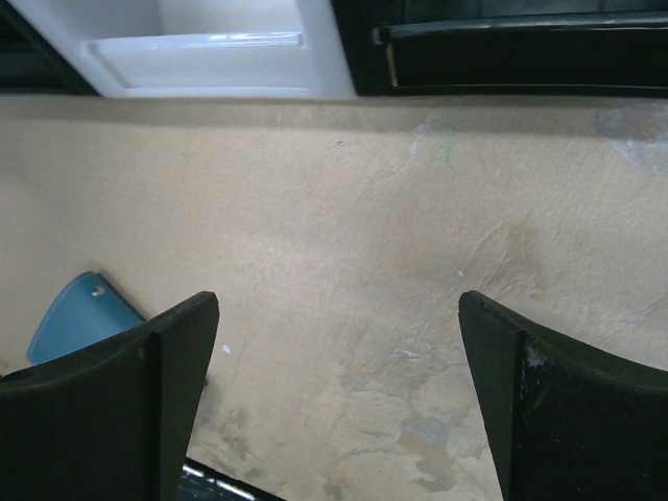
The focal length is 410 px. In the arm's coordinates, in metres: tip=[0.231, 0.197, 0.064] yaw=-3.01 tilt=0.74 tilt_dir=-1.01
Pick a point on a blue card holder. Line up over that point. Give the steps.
Blue card holder: pixel (89, 312)
Spot straight below the gripper: (377, 264)
Error right in the picture ≈ -0.173 m
Error up in the picture ≈ -0.039 m
Picture right, in the arm's axes = (cos(yaw), sin(yaw)) = (cos(-3.01), sin(-3.01)) = (-0.991, -0.131)
Picture up, in the arm's axes = (-sin(yaw), cos(yaw)) = (0.131, -0.991)
Move = error right × picture right + error up × picture up = -0.173 × (-0.991, -0.131) + (-0.039) × (0.131, -0.991) = (0.166, 0.061) m
Target = tip + move = (0.231, 0.197) + (0.166, 0.061) = (0.397, 0.258) m
Distance to move = √(0.166² + 0.061²) = 0.177 m
Already lined up (within 0.02 m)? 0.177 ≥ 0.02, so no
